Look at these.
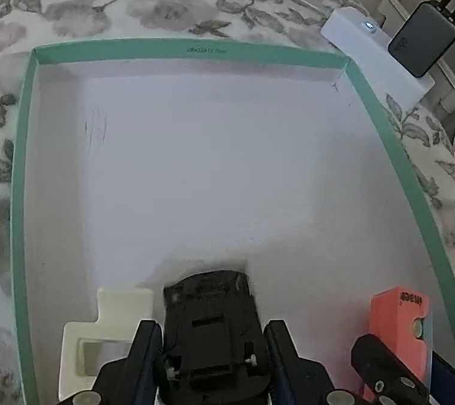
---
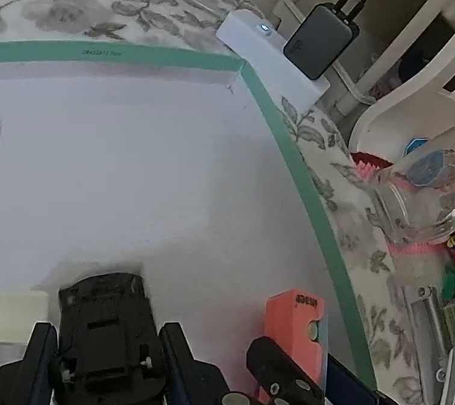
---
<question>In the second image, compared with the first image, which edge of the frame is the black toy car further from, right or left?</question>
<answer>right</answer>
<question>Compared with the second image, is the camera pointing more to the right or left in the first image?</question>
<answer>left</answer>
